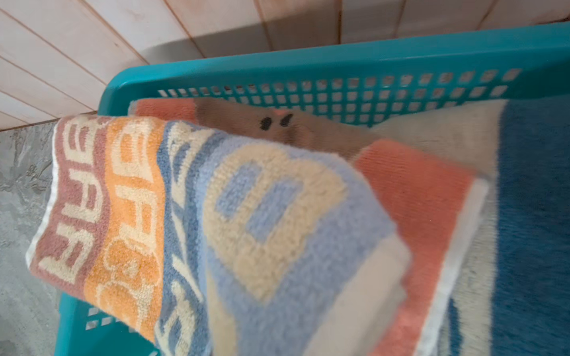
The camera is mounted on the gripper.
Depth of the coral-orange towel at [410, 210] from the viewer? Somewhere near 139 mm.
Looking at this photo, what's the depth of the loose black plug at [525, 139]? No loose black plug in view, so I can't say.
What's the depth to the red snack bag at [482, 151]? There isn't a red snack bag in this view.
